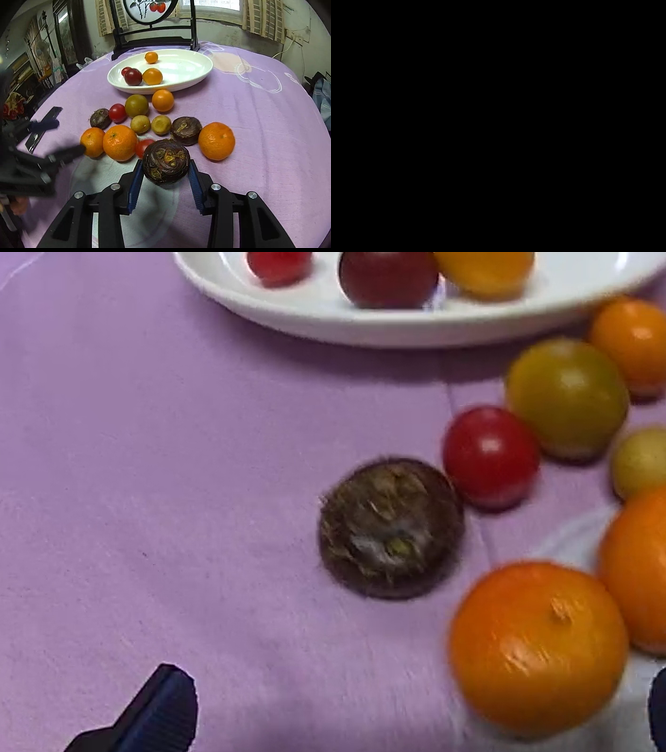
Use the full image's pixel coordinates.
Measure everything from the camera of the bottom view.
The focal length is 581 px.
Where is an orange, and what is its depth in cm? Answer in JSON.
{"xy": [540, 648], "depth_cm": 12.3}
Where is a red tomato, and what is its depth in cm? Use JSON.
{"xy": [278, 256], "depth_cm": 23.5}
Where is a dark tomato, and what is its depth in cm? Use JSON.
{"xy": [387, 263], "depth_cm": 20.2}
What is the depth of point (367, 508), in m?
0.161
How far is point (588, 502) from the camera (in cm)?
18.0
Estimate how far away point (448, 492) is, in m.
0.165
